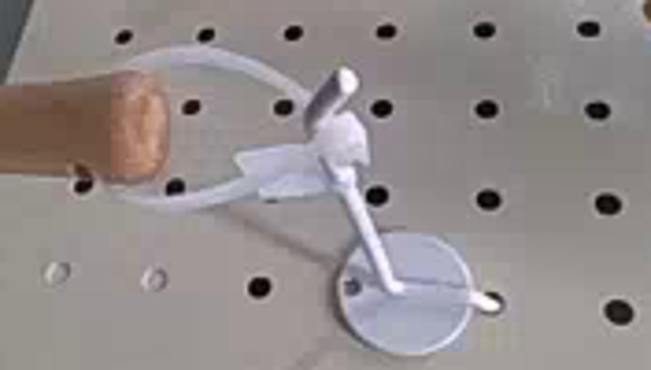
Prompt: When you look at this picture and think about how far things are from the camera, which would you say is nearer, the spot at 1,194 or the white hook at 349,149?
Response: The white hook at 349,149 is the nearer one.

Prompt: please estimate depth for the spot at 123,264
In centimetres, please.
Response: 22.0 centimetres.

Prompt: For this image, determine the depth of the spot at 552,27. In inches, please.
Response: Maybe 9.8 inches.

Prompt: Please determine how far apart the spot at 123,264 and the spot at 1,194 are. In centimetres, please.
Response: About 4.9 centimetres, straight-line.

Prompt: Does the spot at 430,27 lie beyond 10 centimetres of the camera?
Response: yep

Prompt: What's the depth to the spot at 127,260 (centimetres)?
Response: It's 22.0 centimetres away.

